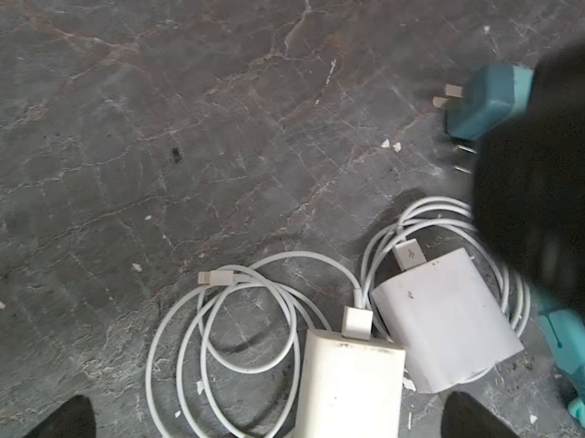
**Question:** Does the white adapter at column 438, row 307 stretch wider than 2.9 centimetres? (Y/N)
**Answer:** Y.

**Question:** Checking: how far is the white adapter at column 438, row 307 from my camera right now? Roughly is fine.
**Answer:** 7 inches.

